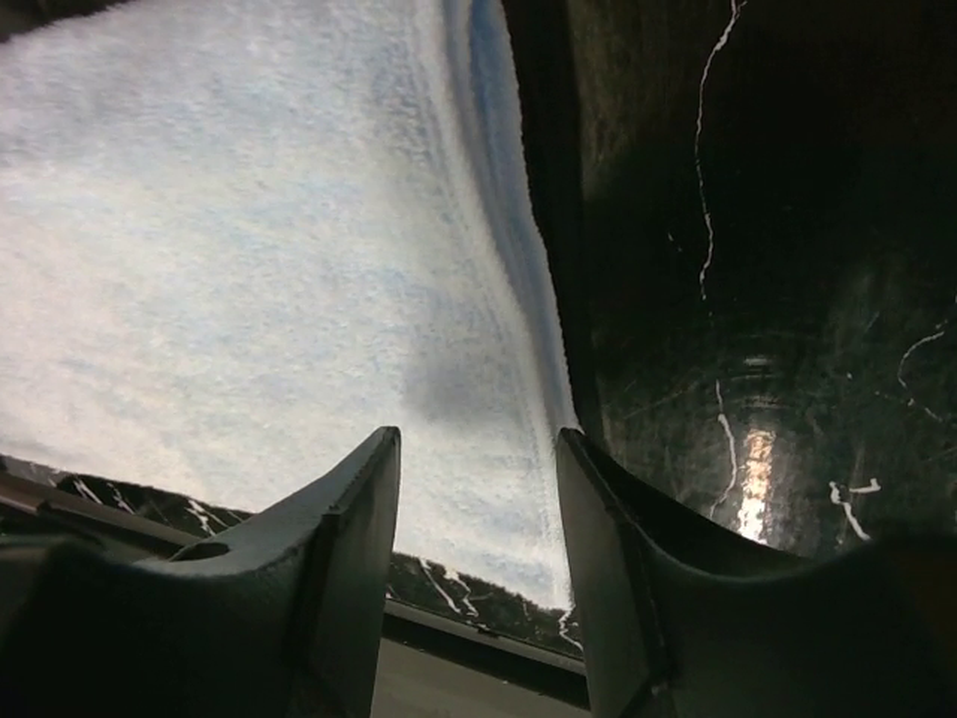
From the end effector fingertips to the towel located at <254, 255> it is 3 inches.
